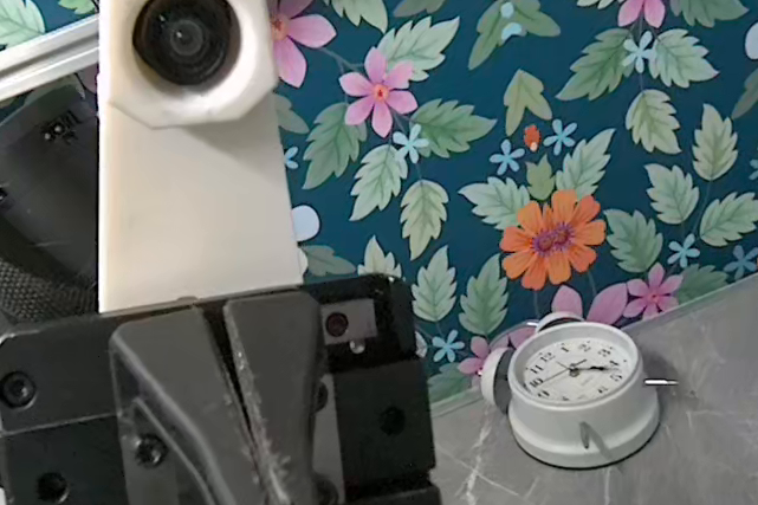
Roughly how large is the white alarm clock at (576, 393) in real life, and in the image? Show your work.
Physical size ≈ 12.0 cm
Edges: (533, 331), (621, 458)
Size in pixels = √((621 − 533)² + (458 − 331)²) = 155 px
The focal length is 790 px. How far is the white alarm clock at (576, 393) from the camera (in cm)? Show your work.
Distance from the camera = focal length × physical size ÷ size in pixels = 790 × 12.0 ÷ 155 = 61.2 cm
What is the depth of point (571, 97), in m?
0.717
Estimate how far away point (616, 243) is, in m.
0.779
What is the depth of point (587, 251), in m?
0.778
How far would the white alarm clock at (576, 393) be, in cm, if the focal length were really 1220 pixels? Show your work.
Distance from the camera = focal length × physical size ÷ size in pixels = 1220 × 12.0 ÷ 155 = 94.5 cm
